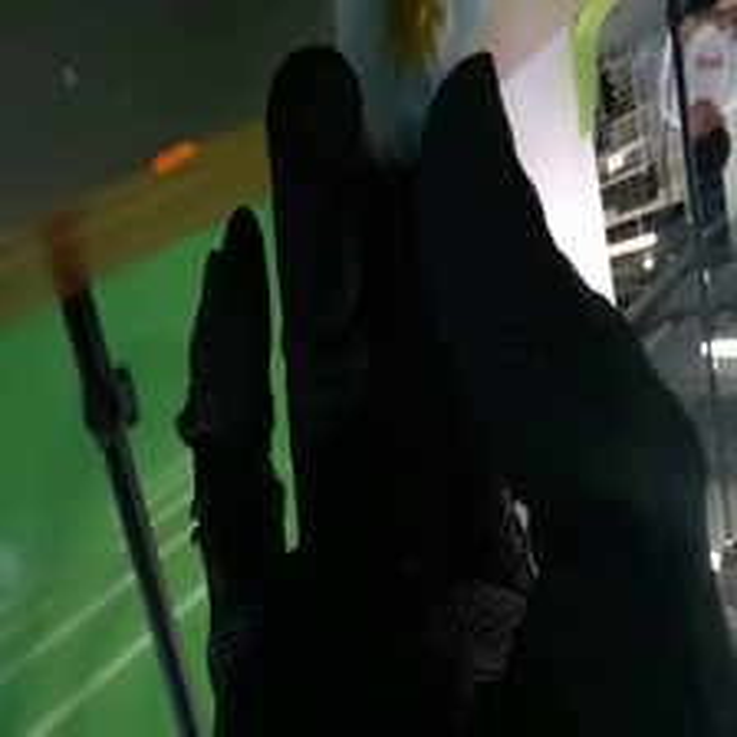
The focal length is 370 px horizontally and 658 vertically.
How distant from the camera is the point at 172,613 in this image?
33.0 centimetres

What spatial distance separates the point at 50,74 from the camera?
122 millimetres

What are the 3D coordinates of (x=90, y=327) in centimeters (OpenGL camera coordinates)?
(-23.1, 1.8, -30.2)

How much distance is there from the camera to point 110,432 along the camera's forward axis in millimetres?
305

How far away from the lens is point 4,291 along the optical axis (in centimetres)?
23.5

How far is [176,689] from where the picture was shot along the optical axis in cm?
32.6

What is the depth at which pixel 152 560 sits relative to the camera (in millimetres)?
322

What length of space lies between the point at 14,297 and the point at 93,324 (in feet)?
0.190

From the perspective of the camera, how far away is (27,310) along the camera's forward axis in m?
0.279

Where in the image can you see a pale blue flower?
[412,37]

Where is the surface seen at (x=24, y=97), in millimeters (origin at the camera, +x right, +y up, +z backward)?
(-117, 51, -124)

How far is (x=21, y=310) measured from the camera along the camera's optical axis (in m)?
0.273
